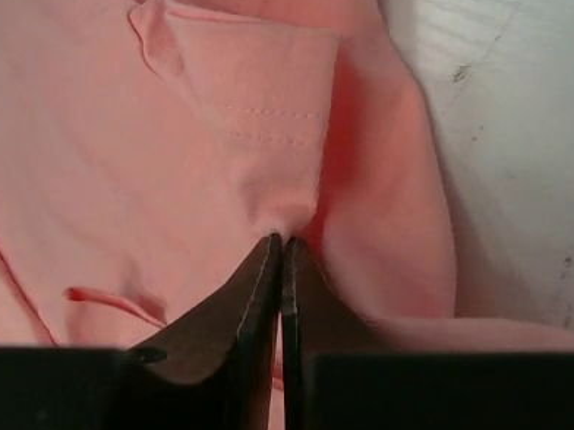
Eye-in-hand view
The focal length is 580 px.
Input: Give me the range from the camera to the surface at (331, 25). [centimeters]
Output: 15.8
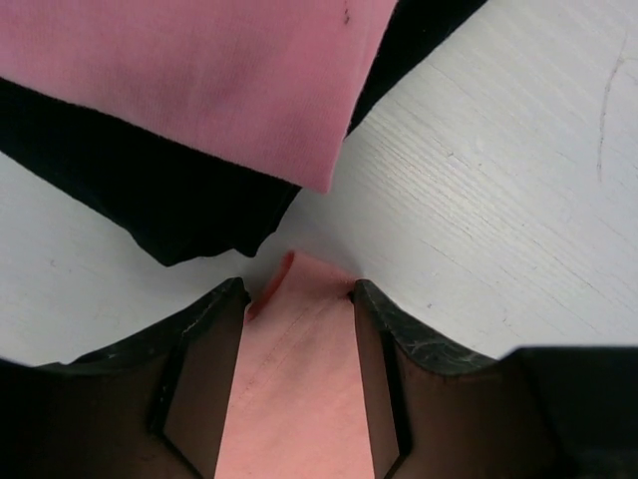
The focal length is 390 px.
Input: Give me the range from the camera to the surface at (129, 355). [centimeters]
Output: 7.5
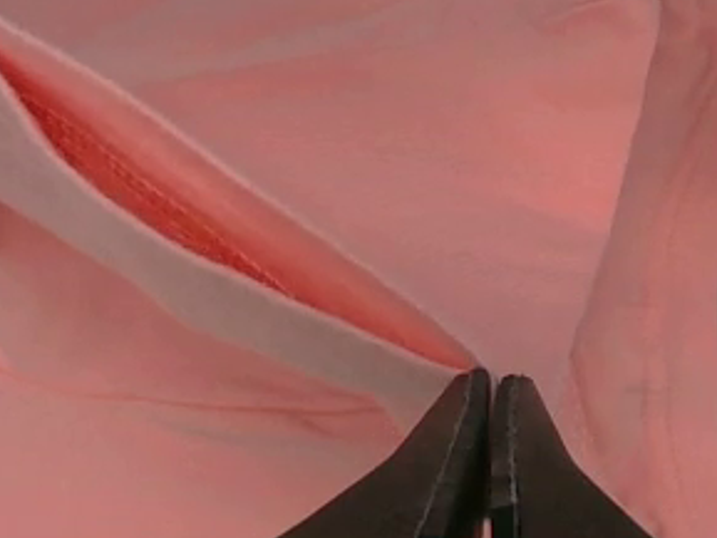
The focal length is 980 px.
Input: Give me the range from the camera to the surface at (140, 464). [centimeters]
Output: 34.1
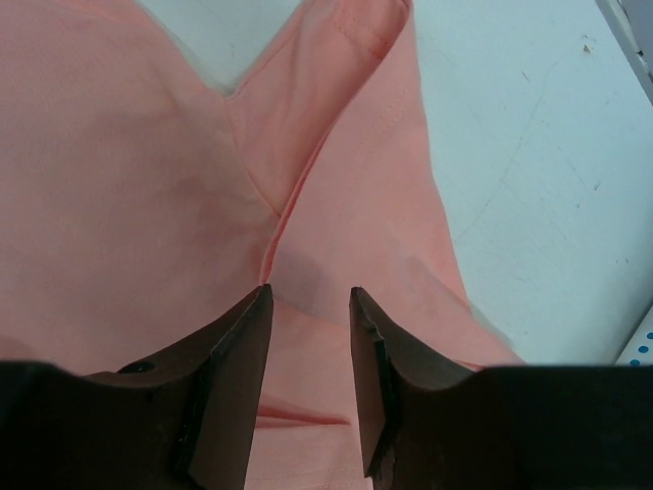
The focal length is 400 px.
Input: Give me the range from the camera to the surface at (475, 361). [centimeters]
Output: 23.7
